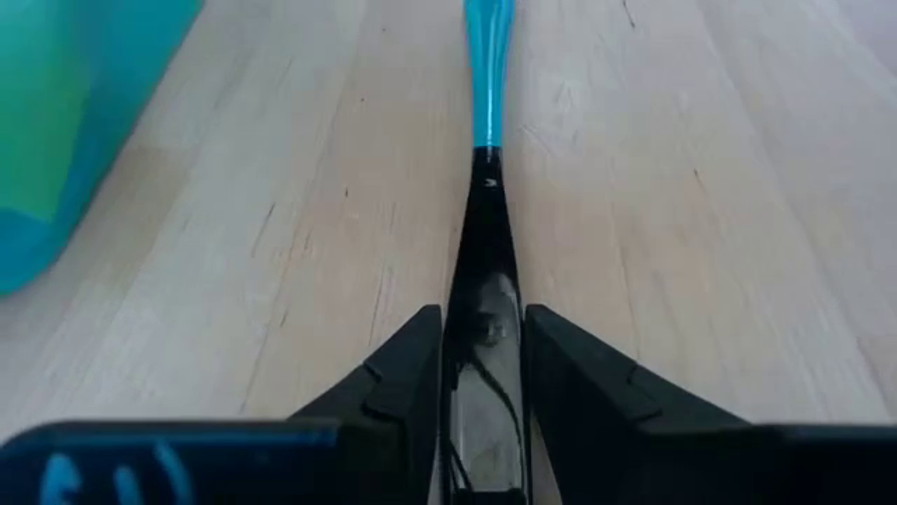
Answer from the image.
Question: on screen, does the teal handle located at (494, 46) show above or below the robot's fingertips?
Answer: above

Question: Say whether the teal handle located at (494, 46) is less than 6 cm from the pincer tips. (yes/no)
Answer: no

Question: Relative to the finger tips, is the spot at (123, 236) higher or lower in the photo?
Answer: higher

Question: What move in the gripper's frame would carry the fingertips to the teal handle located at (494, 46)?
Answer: right: 0.4 cm, up: 6.5 cm and forward: 5.7 cm

